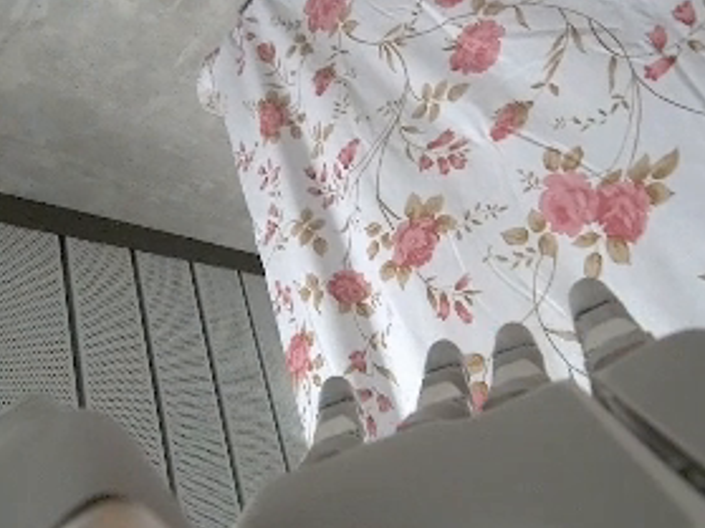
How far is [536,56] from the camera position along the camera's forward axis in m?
0.593

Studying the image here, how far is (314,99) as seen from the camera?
0.780m

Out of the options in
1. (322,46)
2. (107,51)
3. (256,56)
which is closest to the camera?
(322,46)

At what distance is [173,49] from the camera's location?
1140 mm

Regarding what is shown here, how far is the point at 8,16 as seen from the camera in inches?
38.36

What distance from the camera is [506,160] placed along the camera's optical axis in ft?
1.927

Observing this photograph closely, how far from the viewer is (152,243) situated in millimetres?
1565

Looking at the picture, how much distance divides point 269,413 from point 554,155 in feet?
4.035

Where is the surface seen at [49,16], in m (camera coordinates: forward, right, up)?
(0.999, -0.545, 0.407)

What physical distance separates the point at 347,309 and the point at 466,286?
0.527 ft

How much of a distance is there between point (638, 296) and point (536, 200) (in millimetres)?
126

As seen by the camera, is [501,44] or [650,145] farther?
[501,44]

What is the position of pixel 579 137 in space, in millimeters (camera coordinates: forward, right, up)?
(546, 214, 109)

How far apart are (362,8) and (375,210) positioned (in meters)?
0.280

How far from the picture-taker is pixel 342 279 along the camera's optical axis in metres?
0.690

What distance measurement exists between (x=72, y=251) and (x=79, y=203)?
11.9 centimetres

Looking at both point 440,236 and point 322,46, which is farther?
point 322,46

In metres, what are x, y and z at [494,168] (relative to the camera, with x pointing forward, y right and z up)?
(0.593, 0.146, 0.091)

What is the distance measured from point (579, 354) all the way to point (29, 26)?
1.039 metres

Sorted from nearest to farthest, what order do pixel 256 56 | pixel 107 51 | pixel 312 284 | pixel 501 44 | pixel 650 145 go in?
pixel 650 145
pixel 501 44
pixel 312 284
pixel 256 56
pixel 107 51

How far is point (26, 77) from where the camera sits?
1.082 m

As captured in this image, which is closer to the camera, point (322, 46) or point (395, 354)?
point (395, 354)

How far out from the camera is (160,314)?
1.479 m
